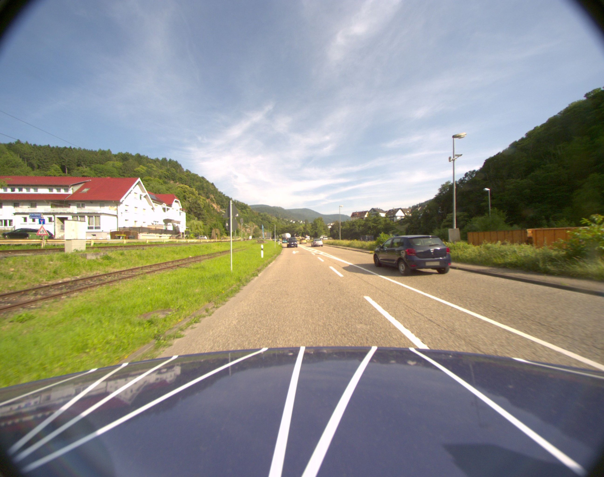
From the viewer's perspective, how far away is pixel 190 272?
1060 cm

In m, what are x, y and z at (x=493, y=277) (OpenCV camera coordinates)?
(6.51, 1.24, 7.24)

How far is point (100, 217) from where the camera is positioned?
33012 mm

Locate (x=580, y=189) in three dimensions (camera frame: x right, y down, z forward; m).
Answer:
(76.18, -14.09, 58.22)

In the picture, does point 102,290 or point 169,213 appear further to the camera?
point 169,213

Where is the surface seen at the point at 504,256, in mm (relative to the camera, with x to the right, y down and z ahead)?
(8234, 627, 8691)

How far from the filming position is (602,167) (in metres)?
59.8

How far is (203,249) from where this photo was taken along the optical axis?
2513 centimetres

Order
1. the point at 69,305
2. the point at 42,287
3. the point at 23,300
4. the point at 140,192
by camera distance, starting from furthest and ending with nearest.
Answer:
the point at 140,192, the point at 42,287, the point at 23,300, the point at 69,305

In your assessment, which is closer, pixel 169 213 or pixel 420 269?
pixel 420 269

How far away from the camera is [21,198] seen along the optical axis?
34169 mm

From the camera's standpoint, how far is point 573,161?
65875mm

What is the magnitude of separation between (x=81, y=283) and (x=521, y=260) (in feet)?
54.3

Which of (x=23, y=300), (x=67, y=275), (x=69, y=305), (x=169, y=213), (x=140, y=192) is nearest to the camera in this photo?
(x=69, y=305)

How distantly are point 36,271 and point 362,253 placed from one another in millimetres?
20647

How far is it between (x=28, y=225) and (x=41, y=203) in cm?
503

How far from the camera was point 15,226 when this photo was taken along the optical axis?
113 feet

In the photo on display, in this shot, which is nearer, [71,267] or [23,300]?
[23,300]

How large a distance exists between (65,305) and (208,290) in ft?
11.0

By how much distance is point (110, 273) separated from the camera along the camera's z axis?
10.2 m

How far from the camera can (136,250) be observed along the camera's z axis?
15239 millimetres

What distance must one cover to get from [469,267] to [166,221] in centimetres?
5775

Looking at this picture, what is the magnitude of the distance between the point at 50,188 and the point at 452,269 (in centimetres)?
5565
